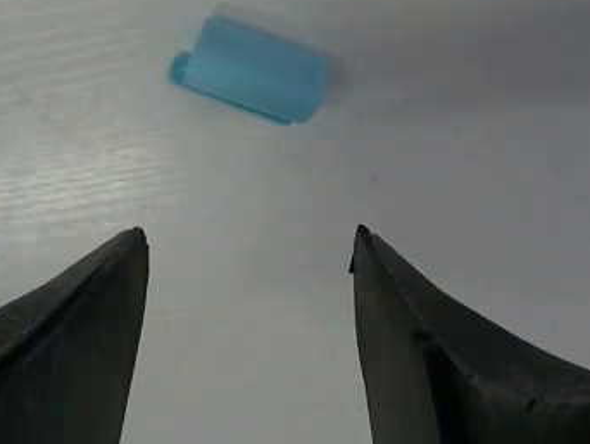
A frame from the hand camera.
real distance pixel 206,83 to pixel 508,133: 0.099 metres.
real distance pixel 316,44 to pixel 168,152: 0.059 metres.
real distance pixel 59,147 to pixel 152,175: 0.031 metres.
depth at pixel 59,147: 0.216 metres.
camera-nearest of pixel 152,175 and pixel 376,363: Pixel 376,363.
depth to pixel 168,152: 0.218 metres.
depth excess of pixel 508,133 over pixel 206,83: 0.029 metres.
